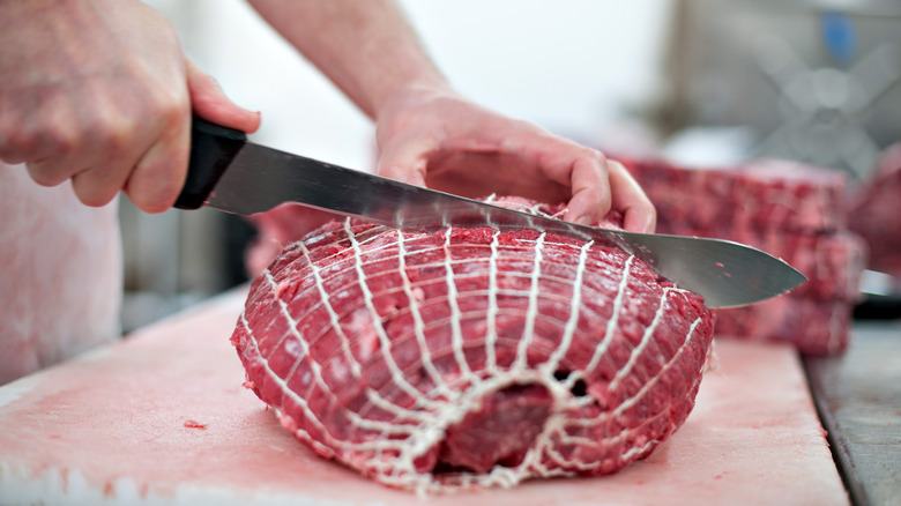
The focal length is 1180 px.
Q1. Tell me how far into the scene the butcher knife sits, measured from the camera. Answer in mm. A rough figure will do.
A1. 537 mm

